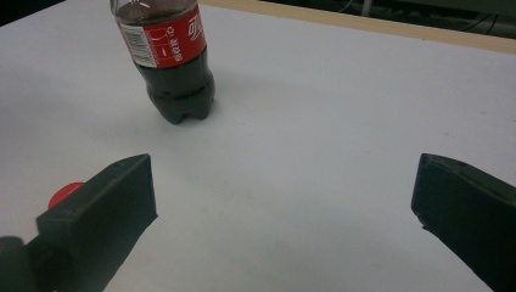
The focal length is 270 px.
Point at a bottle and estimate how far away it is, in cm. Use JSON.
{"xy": [160, 24], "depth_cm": 17.9}
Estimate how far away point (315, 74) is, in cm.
29.4
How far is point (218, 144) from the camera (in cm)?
23.4
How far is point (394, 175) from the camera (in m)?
0.201
